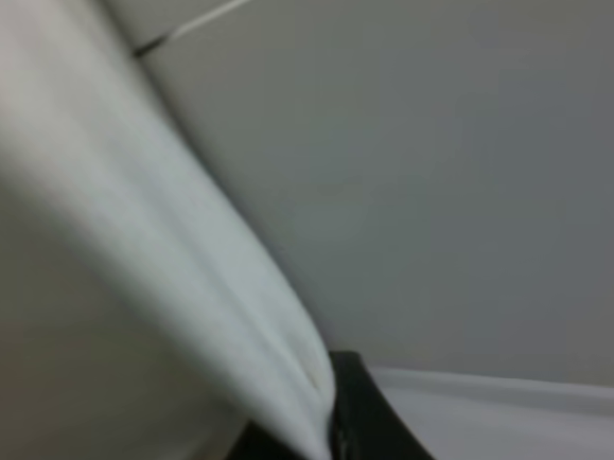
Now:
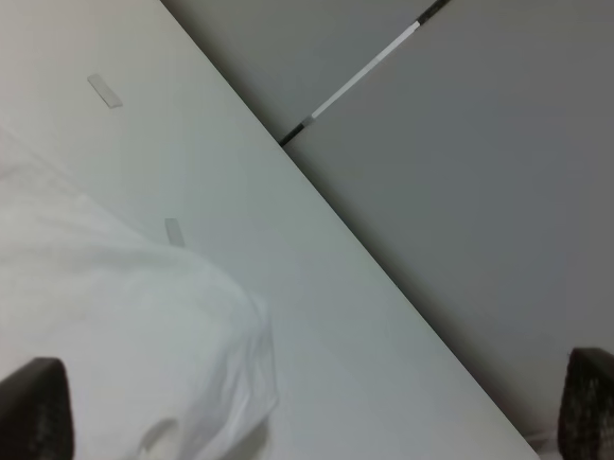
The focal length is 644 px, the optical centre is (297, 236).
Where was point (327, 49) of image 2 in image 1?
[141, 34]
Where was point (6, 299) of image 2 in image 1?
out of view
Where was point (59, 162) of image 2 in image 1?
out of view
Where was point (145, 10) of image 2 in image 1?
out of view
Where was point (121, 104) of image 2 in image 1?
out of view
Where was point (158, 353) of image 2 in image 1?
out of view
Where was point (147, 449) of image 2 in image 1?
out of view
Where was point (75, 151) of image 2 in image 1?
out of view
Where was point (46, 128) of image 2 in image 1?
out of view
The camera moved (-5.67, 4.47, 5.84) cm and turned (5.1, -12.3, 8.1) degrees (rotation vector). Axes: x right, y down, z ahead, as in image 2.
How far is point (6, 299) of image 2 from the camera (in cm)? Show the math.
Match in image 1: out of view, so can't triangulate
Depth by eye ~ 41.6 cm
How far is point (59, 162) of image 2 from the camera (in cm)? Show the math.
Match in image 1: out of view, so can't triangulate
Depth by eye ~ 48.0 cm
